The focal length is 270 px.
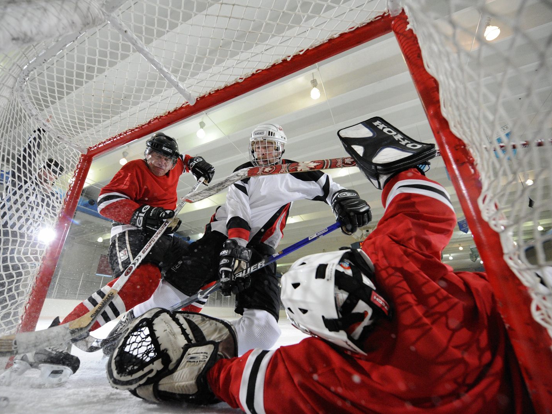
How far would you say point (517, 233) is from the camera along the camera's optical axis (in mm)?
446

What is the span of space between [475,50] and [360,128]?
1.01ft

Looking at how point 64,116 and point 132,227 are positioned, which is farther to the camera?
point 64,116

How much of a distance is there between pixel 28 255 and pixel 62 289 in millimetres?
5424

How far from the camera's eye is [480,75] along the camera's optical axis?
0.47m

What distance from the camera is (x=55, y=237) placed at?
5.00ft

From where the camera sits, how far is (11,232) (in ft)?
4.38

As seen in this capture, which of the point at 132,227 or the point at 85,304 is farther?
the point at 132,227

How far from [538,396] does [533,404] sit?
5cm

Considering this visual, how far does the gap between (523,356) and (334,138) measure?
13.2ft

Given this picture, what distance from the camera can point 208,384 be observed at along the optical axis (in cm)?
70

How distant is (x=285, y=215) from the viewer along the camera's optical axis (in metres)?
1.61

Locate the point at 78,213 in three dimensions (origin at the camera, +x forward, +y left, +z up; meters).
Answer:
(6.14, 4.68, -0.15)

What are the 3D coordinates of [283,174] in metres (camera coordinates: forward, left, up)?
(1.57, -0.04, 0.19)

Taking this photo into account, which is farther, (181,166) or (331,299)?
(181,166)

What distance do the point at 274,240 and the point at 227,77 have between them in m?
1.07

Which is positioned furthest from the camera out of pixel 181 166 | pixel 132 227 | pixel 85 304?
pixel 181 166

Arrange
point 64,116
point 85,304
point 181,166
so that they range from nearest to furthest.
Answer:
1. point 85,304
2. point 181,166
3. point 64,116

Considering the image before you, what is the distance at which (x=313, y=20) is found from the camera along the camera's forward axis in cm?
196

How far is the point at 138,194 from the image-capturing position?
57.9 inches

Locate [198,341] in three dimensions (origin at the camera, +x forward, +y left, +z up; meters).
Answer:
(0.77, 0.23, -0.39)

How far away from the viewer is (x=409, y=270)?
54 centimetres

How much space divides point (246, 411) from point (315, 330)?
0.26 meters
